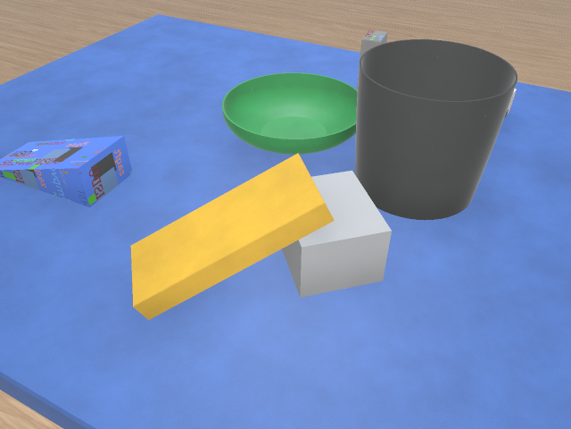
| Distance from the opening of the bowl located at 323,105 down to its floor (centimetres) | 4 centimetres |
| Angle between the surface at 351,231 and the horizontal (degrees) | 0° |
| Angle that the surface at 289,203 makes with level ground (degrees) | 25° |
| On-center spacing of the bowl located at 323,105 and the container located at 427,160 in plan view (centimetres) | 15 centimetres |
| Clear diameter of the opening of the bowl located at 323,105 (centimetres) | 15 centimetres |
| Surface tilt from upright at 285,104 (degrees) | 63° |
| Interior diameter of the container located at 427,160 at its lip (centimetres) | 12 centimetres |
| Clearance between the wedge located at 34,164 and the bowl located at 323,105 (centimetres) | 10 centimetres |
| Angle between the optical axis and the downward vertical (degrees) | 51° |
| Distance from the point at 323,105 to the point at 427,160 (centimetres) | 22 centimetres |
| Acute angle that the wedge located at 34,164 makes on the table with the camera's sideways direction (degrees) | 25° |
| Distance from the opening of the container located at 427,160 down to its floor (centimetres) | 11 centimetres |
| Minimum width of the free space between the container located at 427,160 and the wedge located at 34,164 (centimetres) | 22 centimetres |
